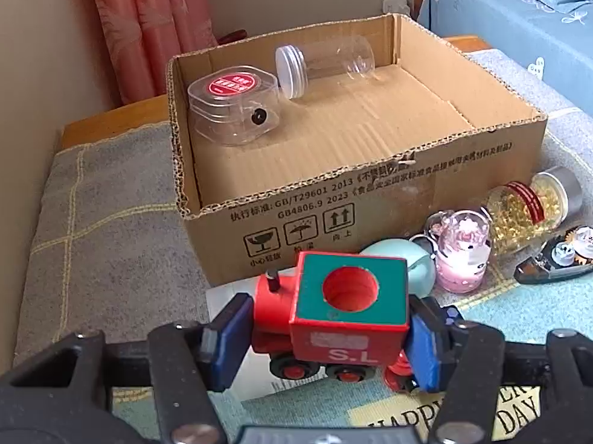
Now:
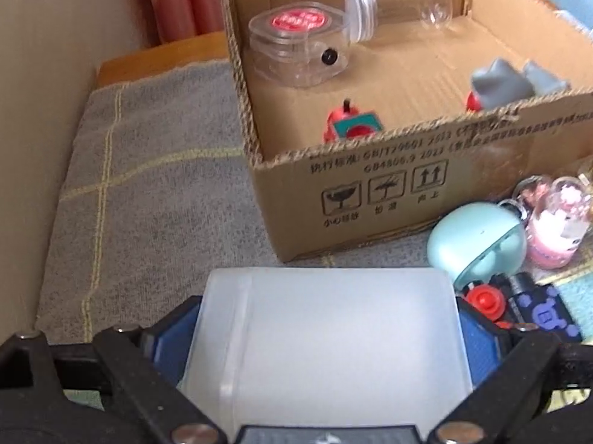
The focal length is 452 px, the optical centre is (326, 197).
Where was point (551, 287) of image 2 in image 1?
[453, 309]
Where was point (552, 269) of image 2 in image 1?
[463, 293]
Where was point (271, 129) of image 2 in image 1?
[210, 184]
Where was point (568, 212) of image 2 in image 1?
[469, 241]
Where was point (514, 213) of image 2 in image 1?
[426, 245]
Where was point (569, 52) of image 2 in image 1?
[482, 93]
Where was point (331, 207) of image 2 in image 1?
[254, 250]
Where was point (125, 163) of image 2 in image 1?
[87, 218]
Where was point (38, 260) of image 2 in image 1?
[14, 305]
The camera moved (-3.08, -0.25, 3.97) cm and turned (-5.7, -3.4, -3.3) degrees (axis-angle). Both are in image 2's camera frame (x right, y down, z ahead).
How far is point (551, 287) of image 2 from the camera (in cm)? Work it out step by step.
In image 1: (453, 309)
Lens distortion: too large to triangulate
Depth ≈ 20.3 cm
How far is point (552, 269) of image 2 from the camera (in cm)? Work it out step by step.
In image 1: (463, 293)
Lens distortion: too large to triangulate
Depth ≈ 24.1 cm
